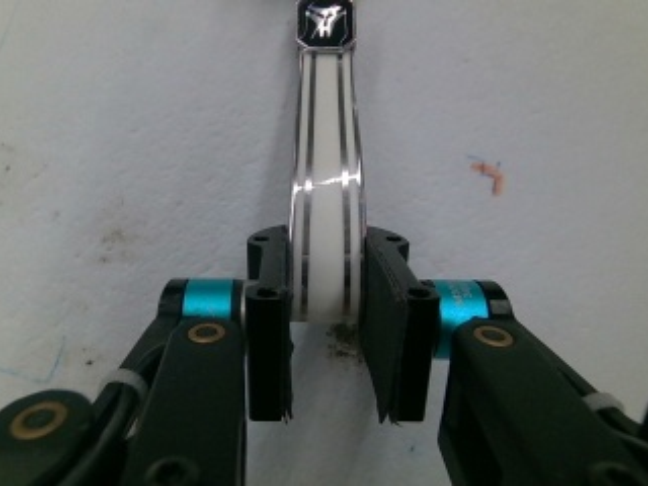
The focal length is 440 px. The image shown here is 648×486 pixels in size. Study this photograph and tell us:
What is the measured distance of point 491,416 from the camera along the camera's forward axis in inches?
2.33

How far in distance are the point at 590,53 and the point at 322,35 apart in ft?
0.275

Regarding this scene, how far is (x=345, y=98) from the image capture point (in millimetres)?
102

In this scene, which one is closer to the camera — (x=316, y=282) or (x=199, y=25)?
(x=316, y=282)

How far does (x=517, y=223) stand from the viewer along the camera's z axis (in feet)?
0.423

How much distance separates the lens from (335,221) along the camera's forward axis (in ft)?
0.283

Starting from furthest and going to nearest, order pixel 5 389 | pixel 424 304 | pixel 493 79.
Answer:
pixel 493 79 → pixel 5 389 → pixel 424 304

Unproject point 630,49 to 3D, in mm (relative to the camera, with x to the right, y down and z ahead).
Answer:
(90, -57, 138)

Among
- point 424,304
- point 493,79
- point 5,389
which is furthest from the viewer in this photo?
point 493,79

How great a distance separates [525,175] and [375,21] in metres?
0.064

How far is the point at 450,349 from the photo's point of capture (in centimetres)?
7.5

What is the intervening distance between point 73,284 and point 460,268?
0.109 meters

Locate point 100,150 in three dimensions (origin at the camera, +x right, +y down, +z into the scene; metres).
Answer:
(-0.067, -0.027, 0.125)

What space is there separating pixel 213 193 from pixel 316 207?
4.8 centimetres

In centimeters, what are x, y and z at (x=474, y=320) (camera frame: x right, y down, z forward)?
(2.4, 1.3, 7.4)

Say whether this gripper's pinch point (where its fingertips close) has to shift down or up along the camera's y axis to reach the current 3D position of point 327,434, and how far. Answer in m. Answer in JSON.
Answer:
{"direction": "down", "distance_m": 0.044}

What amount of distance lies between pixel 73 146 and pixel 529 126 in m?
0.134

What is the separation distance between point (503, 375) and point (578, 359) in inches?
3.03

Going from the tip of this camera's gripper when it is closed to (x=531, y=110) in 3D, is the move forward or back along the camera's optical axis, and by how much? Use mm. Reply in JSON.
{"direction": "forward", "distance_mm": 20}

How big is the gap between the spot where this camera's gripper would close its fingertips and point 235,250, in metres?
0.026

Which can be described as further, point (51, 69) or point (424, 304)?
point (51, 69)

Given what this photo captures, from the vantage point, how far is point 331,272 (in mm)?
85

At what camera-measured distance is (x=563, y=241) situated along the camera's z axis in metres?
0.129

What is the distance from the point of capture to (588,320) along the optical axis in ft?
0.415

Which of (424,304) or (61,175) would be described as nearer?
(424,304)

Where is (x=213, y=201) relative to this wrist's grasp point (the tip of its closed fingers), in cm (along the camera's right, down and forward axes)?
(-3.0, -1.9, 1.1)

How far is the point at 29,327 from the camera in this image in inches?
4.59
